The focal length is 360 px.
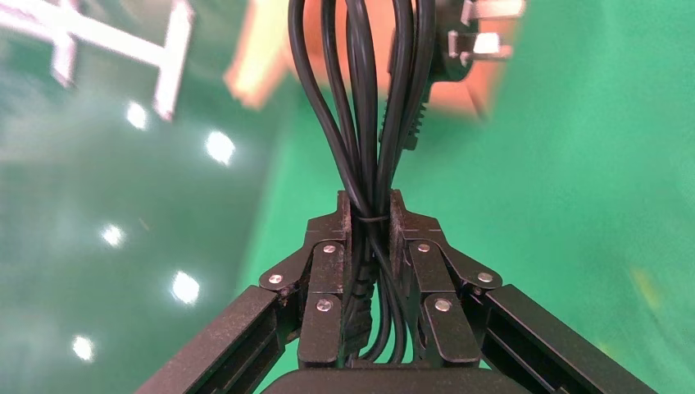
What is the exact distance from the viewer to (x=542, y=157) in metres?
0.280

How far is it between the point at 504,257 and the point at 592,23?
0.620ft

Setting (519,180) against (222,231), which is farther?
(222,231)

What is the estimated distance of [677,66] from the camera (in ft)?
0.792

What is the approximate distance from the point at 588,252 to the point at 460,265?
0.209 metres

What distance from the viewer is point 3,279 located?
2.002ft

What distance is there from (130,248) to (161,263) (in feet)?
0.223

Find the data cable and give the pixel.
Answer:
(373, 107)

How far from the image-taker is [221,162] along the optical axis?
450 mm

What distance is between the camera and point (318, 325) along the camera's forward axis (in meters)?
0.089

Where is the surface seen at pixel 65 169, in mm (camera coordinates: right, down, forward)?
(-457, -51, 570)

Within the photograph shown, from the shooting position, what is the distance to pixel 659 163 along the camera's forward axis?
0.245 m

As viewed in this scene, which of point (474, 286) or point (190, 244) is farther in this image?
point (190, 244)

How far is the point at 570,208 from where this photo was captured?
270 millimetres

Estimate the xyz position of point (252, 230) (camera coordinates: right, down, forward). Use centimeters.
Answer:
(-11.4, 3.4, 42.2)

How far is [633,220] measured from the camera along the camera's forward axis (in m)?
0.251

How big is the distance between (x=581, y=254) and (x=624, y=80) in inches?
5.13

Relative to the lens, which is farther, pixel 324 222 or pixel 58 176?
pixel 58 176
